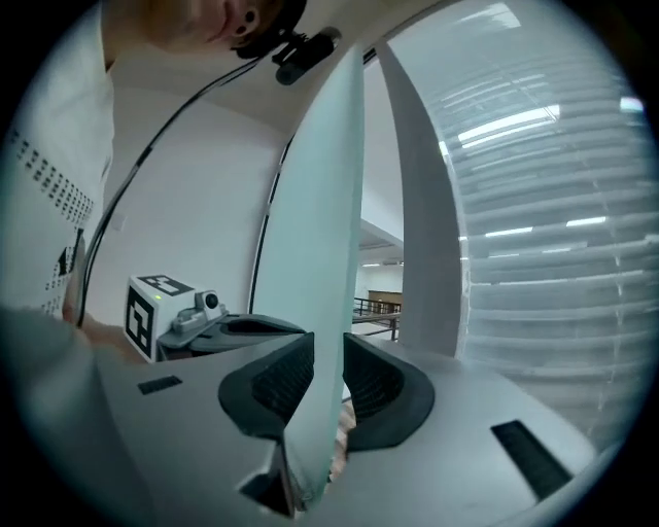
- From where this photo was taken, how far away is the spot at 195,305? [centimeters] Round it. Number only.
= 14
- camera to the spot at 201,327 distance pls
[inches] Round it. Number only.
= 5
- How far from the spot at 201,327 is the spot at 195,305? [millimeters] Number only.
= 33
